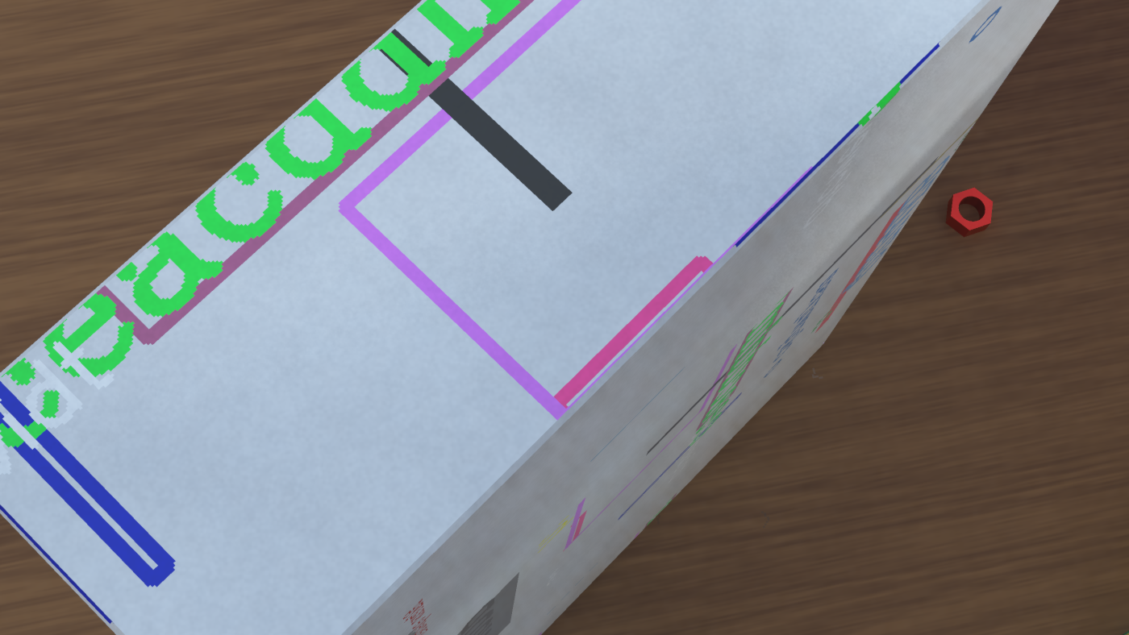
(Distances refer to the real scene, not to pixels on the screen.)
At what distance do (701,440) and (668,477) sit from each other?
0.015m

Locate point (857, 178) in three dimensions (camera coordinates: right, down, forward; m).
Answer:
(0.048, -0.023, 0.289)

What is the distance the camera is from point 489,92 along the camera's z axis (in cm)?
24.4

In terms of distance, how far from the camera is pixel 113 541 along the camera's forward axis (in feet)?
0.734

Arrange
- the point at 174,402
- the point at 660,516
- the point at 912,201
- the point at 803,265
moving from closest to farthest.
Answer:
the point at 174,402 → the point at 803,265 → the point at 912,201 → the point at 660,516

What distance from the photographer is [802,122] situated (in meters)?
0.246

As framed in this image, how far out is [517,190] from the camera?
0.240 m

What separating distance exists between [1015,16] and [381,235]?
0.399ft

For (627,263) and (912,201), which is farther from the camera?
(912,201)

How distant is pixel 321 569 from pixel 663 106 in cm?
7.8

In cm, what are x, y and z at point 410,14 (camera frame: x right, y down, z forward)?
(-2.1, -4.2, 24.7)

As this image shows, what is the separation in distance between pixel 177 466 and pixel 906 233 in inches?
14.89

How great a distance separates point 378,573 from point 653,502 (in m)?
0.261

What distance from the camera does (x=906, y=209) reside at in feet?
1.366

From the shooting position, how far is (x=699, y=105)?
245mm

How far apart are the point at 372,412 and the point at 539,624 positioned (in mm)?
261

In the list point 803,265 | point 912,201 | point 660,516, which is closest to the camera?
point 803,265

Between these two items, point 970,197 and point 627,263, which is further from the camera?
point 970,197

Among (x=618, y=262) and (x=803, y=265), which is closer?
(x=618, y=262)

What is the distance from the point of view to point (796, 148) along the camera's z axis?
24.4 centimetres

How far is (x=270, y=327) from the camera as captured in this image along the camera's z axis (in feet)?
0.764

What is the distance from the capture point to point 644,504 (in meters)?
0.458

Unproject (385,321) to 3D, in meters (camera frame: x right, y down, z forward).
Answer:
(-0.024, 0.000, 0.234)
